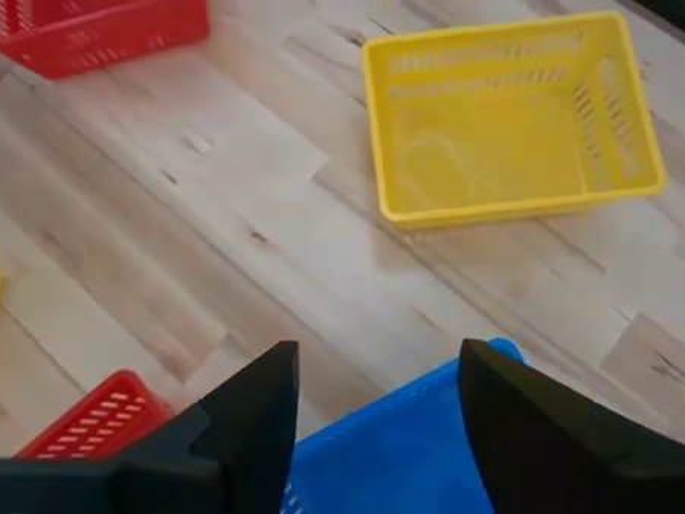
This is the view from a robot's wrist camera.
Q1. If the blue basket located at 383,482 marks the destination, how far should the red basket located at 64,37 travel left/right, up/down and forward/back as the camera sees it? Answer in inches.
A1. 8.0 in to the right / 10.8 in down / 1.3 in back

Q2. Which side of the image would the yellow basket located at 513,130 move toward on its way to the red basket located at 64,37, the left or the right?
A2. Left

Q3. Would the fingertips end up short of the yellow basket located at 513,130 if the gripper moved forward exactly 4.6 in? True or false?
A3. True

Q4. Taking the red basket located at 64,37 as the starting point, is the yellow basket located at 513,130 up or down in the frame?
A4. Down

